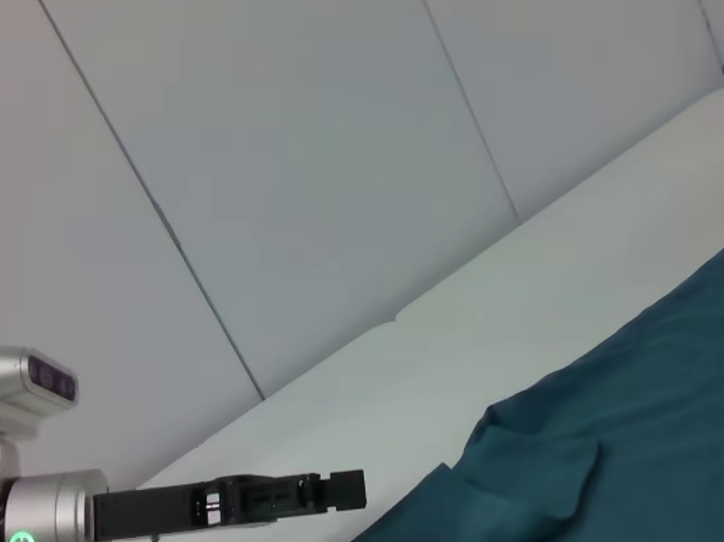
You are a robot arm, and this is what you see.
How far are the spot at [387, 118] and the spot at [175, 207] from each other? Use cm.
around 25.9cm
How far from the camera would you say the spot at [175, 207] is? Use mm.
around 846mm
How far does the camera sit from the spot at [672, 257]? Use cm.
around 72.1cm
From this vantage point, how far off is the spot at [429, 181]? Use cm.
around 97.8cm
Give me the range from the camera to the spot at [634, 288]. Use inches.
around 27.5in
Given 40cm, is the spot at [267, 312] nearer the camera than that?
nope
